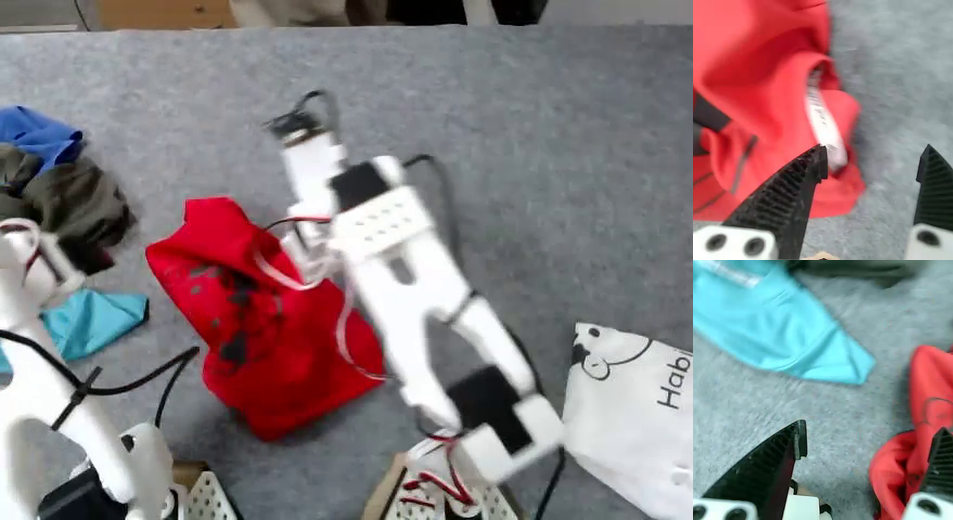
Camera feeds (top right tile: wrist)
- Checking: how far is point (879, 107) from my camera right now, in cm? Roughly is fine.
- 19 cm
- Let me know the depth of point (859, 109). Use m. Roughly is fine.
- 0.20 m
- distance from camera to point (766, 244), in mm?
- 74 mm
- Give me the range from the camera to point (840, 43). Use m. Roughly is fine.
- 0.18 m
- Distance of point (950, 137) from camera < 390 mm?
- Yes
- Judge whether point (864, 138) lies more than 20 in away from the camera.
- No
